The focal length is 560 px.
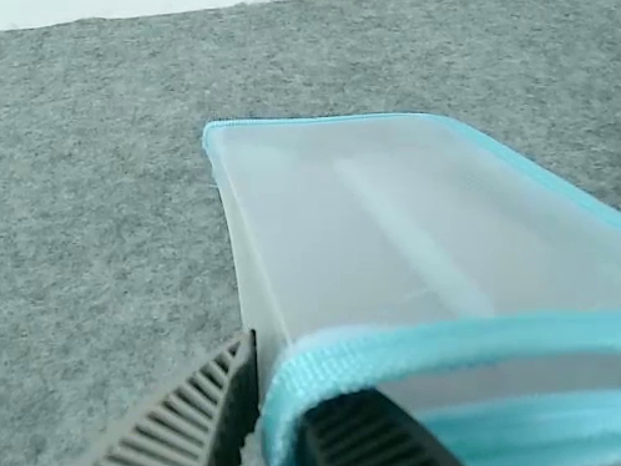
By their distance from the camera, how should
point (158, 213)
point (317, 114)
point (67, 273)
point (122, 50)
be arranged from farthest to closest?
1. point (122, 50)
2. point (317, 114)
3. point (158, 213)
4. point (67, 273)

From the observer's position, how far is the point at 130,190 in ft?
0.93

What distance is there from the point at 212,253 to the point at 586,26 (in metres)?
0.29

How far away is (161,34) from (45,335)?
23.4cm

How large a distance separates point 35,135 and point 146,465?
278 mm

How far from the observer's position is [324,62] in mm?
353

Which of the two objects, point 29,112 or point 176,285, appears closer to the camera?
point 176,285

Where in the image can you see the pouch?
[417,241]

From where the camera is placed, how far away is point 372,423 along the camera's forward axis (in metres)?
0.10

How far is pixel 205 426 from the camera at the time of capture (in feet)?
0.31

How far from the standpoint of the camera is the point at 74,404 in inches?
8.16

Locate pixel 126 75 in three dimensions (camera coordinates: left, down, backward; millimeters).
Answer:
(113, -97, -353)

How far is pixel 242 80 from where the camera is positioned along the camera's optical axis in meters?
0.34

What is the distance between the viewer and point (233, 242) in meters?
0.23

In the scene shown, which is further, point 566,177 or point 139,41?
point 139,41

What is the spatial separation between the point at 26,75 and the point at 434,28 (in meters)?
0.26

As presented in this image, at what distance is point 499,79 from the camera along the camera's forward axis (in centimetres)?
33.3

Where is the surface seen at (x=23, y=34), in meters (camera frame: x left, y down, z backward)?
(0.195, -0.135, -0.391)
